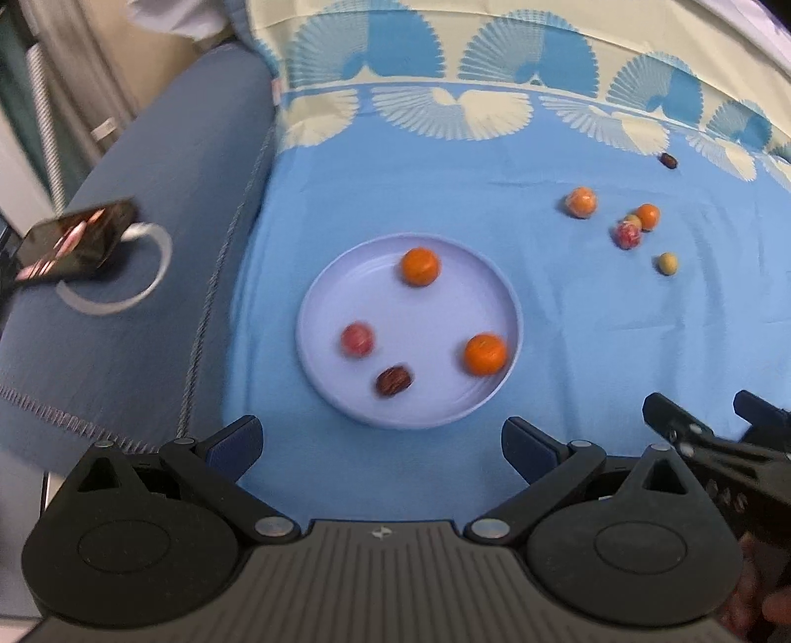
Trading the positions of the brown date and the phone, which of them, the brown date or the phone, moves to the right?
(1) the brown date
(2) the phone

2

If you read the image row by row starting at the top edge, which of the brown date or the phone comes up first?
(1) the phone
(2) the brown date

1

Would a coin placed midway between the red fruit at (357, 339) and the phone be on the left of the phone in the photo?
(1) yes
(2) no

2

